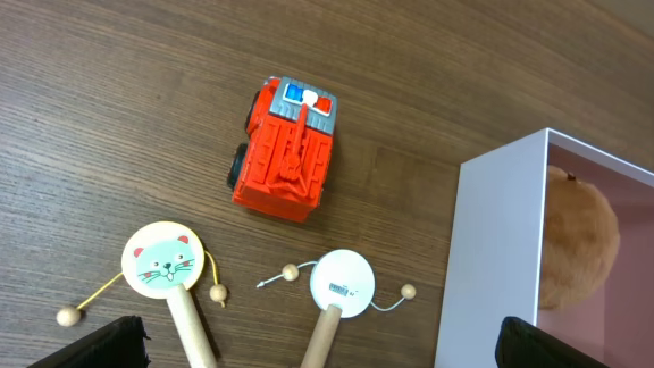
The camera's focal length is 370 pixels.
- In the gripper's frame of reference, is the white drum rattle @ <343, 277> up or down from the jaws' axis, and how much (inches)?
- 3.8 in down
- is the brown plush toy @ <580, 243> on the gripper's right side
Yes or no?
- yes
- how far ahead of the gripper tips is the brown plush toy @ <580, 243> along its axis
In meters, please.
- 0.141 m
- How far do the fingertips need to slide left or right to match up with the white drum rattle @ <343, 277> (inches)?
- 0.6 in right
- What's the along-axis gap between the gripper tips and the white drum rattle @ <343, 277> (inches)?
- 5.9 in
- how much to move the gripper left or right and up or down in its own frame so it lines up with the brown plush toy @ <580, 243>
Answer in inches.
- 6.9 in right, 2.4 in down
